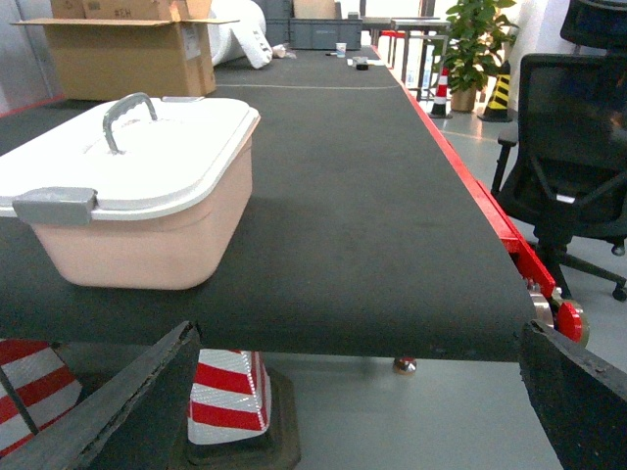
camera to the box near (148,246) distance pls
16.4 inches from the camera.
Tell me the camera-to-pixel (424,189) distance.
About 28.9 inches from the camera.
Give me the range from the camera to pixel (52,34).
49.6 inches, roughly.
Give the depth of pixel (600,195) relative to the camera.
Approximately 52.6 inches.
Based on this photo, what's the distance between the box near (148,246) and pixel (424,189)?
Best guess: 19.9 inches.
